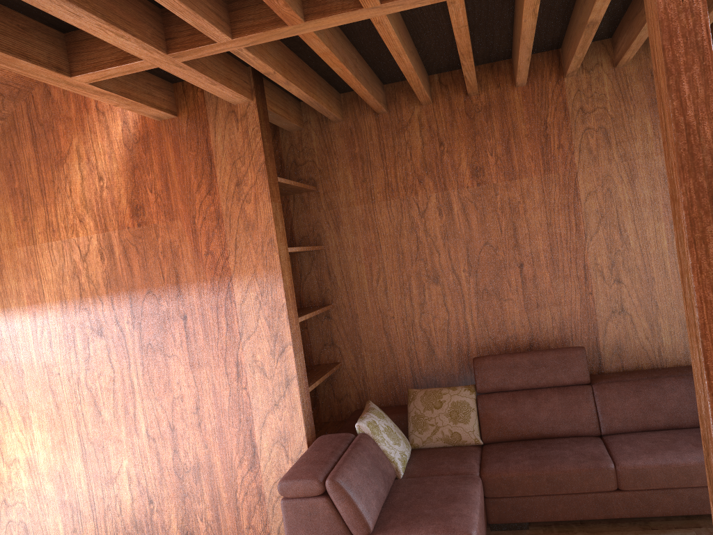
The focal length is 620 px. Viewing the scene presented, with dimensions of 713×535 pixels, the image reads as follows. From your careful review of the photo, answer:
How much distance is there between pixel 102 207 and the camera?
334 centimetres

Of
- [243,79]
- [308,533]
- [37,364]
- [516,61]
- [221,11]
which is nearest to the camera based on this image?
[221,11]

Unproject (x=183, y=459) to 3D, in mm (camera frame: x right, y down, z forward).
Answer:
(-984, 1012, 3317)

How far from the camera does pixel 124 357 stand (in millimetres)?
3358

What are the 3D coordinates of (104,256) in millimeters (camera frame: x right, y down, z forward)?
(-1425, -78, 3350)

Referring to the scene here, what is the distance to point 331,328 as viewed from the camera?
3.98m

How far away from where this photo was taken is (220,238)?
10.5 ft

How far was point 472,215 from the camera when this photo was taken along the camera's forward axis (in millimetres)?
3747

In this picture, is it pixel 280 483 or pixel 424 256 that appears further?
pixel 424 256

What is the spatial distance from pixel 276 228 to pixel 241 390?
86cm

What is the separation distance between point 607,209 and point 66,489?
3478mm

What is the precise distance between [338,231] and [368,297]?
46 centimetres

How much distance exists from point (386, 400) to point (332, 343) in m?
0.50

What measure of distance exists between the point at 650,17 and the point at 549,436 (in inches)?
124

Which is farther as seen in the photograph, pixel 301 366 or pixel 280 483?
pixel 301 366

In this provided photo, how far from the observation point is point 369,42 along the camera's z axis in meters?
3.01

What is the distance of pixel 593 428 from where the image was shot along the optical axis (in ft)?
10.8

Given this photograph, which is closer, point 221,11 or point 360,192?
point 221,11

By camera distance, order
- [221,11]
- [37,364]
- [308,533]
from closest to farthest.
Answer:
[221,11] < [308,533] < [37,364]

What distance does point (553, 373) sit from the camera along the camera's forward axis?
3462 mm

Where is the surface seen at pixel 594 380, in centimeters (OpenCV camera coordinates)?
(129, 61, 348)

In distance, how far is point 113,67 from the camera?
2.38 meters

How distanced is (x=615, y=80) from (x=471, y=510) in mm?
2495
